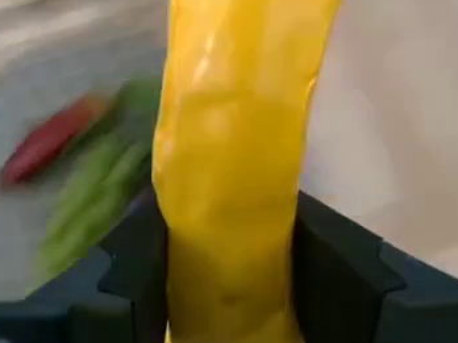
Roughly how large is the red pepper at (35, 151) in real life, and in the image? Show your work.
Physical size ≈ 12.4 cm
Opposite edges: (0, 185), (97, 95)
Size in pixels = √((97 − 0)² + (185 − 95)²) = 132 px
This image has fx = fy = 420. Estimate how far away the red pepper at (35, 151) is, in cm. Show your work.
Depth = focal length × physical size / size in pixels = 420 × 12.4 / 132 = 39.5 cm
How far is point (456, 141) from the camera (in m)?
0.364
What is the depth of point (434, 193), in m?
0.353
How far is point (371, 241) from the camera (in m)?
0.074
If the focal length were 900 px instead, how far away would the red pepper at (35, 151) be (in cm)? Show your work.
Depth = focal length × physical size / size in pixels = 900 × 12.4 / 132 = 84.5 cm
